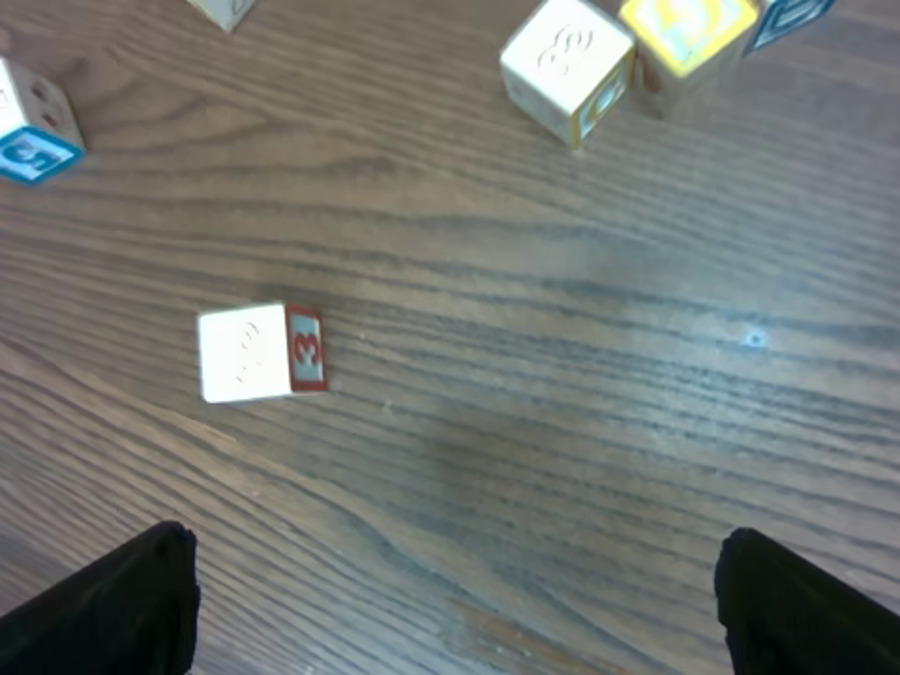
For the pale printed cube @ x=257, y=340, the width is 4cm.
